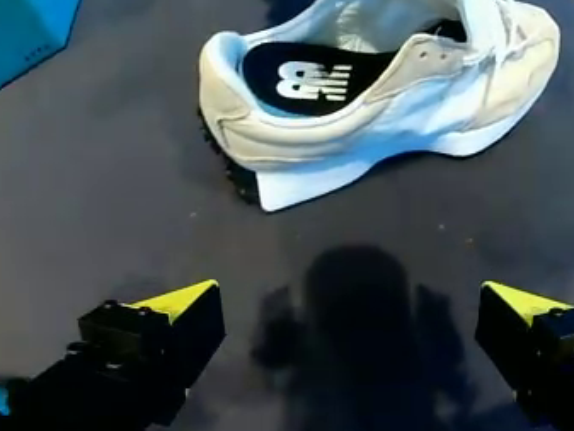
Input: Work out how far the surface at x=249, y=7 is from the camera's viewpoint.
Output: around 33.3 cm
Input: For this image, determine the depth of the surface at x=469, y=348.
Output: around 20.9 cm
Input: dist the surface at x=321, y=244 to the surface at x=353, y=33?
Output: around 14.6 cm
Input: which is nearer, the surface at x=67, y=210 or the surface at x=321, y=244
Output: the surface at x=321, y=244
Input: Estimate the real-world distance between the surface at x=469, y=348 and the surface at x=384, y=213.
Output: around 11.3 cm
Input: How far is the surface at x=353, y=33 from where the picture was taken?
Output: around 21.2 cm
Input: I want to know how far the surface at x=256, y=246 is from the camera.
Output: around 25.8 cm
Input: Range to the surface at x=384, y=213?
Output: around 24.6 cm
